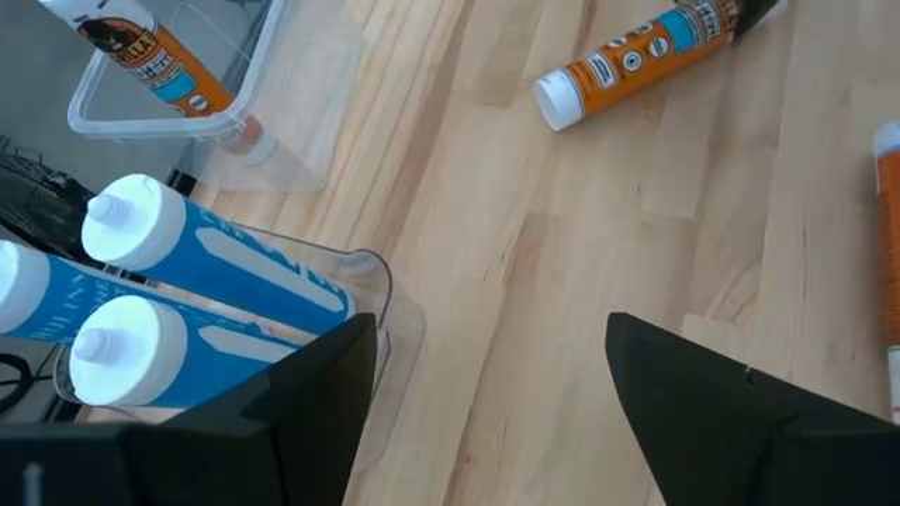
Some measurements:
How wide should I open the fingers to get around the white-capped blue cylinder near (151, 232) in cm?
About 4.4 cm
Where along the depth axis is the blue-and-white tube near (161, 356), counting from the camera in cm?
About 19.6 cm
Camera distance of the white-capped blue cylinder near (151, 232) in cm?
About 21.6 cm
